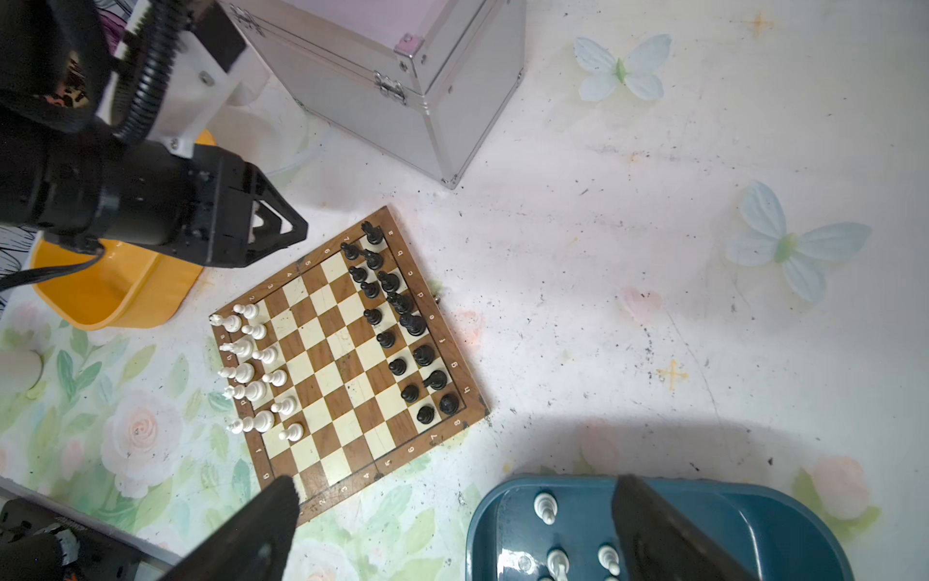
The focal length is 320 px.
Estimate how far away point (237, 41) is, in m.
0.206
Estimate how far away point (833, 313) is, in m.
0.288
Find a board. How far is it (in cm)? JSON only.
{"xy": [366, 434], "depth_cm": 32.1}
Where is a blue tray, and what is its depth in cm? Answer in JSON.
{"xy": [775, 537], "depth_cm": 24.8}
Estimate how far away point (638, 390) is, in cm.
30.2
